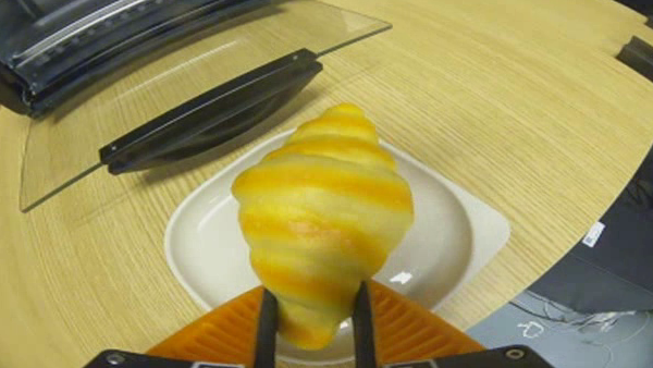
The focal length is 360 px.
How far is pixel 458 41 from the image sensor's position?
27.2 centimetres

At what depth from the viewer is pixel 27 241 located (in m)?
0.21

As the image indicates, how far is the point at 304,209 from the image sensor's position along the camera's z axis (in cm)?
11.5

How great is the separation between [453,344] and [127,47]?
360mm

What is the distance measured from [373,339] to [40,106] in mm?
367

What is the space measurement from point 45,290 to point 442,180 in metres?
0.29

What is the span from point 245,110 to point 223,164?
0.05m

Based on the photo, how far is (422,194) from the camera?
0.20m

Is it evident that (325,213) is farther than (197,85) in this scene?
No

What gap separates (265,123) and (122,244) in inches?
5.50

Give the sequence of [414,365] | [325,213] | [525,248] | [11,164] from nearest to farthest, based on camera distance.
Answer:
[414,365] → [325,213] → [525,248] → [11,164]

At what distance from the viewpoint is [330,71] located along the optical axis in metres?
0.27

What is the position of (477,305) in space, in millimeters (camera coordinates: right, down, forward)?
(81, 76, 169)

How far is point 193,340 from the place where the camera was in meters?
0.10

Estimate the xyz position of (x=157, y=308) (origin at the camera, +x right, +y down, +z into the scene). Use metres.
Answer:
(-0.100, 0.088, 0.185)

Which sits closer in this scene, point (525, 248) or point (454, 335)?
point (454, 335)

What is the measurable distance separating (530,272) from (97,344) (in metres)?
0.27

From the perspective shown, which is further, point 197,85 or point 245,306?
point 197,85

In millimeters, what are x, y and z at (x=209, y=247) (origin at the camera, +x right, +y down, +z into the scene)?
(-69, 44, 200)

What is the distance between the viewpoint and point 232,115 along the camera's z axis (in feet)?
0.68

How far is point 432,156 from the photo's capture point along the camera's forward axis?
0.719 feet

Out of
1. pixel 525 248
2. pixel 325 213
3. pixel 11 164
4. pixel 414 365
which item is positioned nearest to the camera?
pixel 414 365

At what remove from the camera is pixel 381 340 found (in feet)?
0.32
